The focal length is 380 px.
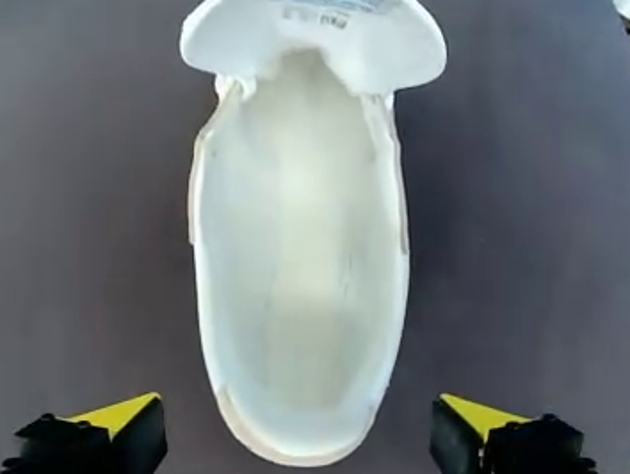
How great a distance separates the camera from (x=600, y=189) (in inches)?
10.23

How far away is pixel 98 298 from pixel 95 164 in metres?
0.096

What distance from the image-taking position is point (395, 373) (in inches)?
8.85

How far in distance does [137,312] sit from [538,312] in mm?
279

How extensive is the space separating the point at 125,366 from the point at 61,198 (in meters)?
0.130

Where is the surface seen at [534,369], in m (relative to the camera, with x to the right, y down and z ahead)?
(0.163, 0.094, 0.230)

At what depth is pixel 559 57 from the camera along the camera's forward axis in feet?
0.924

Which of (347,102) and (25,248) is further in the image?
(25,248)

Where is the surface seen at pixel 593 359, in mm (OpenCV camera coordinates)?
(229, 95, 234)

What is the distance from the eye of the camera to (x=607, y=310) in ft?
0.793

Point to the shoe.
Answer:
(296,232)

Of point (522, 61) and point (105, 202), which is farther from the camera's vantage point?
point (522, 61)

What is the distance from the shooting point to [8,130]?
0.774ft

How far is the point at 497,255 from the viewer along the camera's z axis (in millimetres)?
243

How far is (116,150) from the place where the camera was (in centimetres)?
23.8

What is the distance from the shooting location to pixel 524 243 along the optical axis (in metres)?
0.246

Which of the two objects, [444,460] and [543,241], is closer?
[444,460]

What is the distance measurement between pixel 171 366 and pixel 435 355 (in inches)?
6.68
